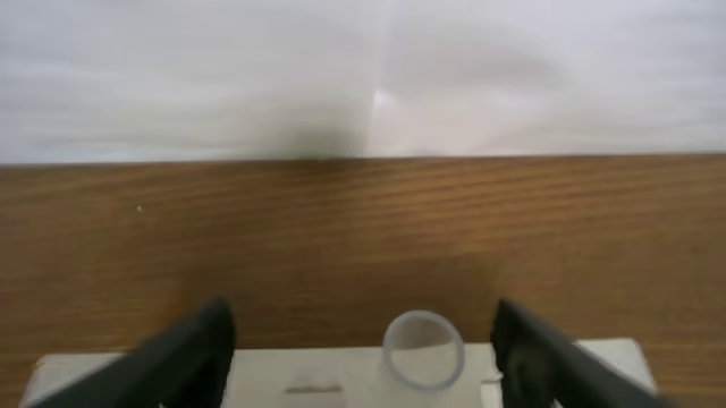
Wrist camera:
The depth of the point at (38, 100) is 20.6 centimetres.
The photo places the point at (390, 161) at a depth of 26.7 centimetres.
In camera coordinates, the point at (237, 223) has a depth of 23.3 centimetres.
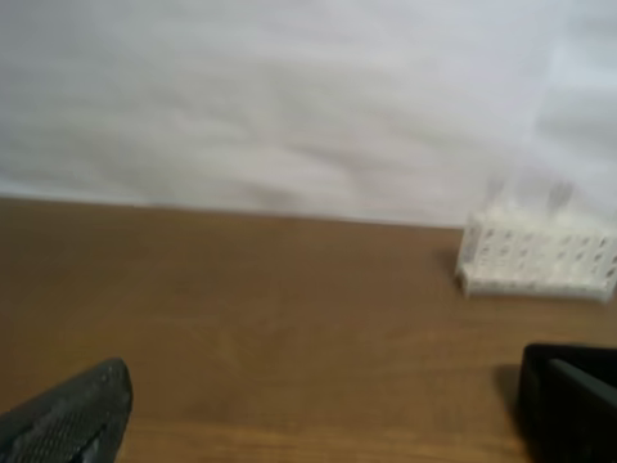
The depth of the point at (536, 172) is 59.9 centimetres.
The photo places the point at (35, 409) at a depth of 7.4 centimetres.
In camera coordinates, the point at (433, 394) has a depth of 34.1 centimetres.
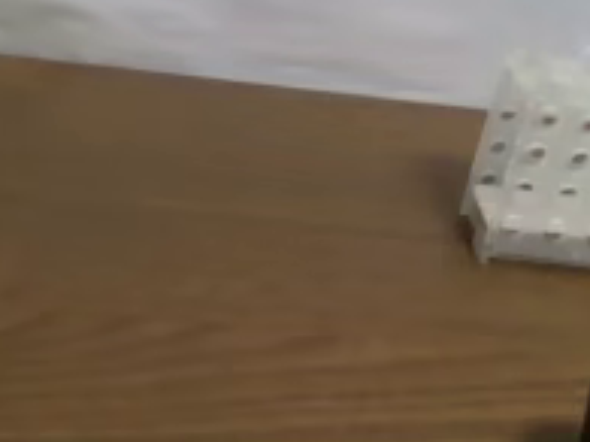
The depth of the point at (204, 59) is 62.8 centimetres.
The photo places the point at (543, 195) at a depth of 47.9 centimetres.
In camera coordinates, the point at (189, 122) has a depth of 57.0 centimetres.
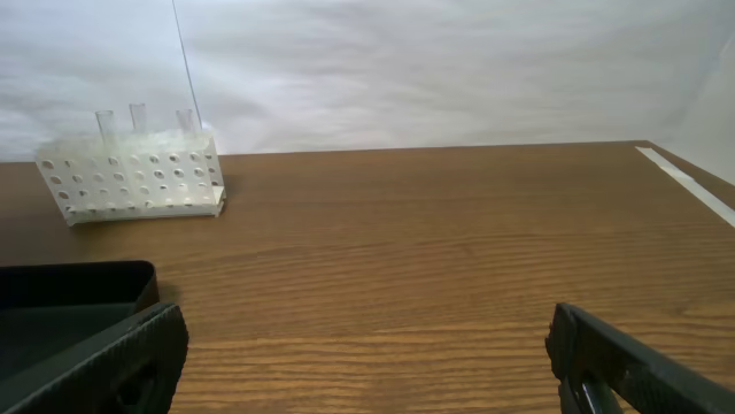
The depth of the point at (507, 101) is 60.6 centimetres.
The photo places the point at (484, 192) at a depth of 50.8 centimetres.
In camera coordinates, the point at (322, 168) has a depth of 57.2 centimetres.
